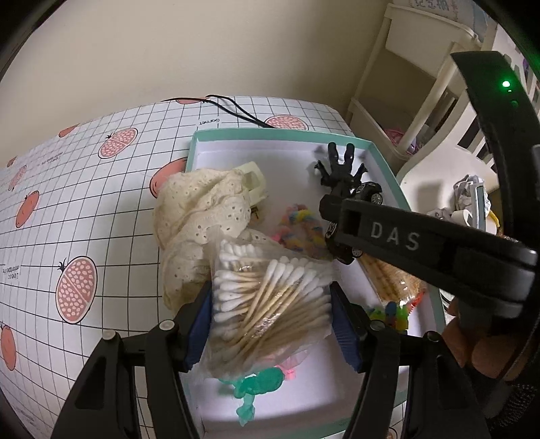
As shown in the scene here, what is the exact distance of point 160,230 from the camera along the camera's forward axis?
0.121 meters

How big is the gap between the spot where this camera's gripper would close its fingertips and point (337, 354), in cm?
8.6

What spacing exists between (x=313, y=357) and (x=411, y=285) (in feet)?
0.357

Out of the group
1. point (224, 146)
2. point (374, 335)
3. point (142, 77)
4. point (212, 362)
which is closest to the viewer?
point (374, 335)

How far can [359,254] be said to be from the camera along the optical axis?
153 mm

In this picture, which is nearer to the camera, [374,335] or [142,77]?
[374,335]

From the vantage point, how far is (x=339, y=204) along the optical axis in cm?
13.3

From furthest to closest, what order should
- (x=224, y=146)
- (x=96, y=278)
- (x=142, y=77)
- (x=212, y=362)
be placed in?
(x=142, y=77), (x=224, y=146), (x=96, y=278), (x=212, y=362)

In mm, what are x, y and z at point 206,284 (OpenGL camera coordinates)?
(-32, -27, -102)

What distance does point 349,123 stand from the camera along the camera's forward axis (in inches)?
16.96

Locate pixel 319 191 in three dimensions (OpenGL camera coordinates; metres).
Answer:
(0.054, 0.045, -0.218)

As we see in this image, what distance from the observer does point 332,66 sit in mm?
323

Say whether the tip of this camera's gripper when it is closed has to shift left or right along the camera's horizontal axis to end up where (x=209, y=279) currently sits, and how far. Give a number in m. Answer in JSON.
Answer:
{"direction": "left", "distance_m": 0.033}

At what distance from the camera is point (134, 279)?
0.489ft

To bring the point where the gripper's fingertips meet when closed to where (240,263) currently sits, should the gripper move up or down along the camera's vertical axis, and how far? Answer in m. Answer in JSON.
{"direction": "up", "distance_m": 0.018}

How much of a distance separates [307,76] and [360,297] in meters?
0.430

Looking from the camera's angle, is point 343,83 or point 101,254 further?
point 343,83

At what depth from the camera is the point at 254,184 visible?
17.5 cm

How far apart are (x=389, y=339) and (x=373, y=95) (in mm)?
515

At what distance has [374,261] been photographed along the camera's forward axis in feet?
0.554

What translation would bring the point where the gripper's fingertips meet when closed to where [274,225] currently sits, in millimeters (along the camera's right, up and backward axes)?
(5, 41, -58)

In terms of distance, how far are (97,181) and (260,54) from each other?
1.185ft

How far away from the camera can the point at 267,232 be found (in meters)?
0.184

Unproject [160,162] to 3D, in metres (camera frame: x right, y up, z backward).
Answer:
(-0.131, 0.084, -0.214)

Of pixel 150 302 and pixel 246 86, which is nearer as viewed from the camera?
pixel 150 302

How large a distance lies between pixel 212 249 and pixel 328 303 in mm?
70

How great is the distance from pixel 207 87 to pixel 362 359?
1.555 feet
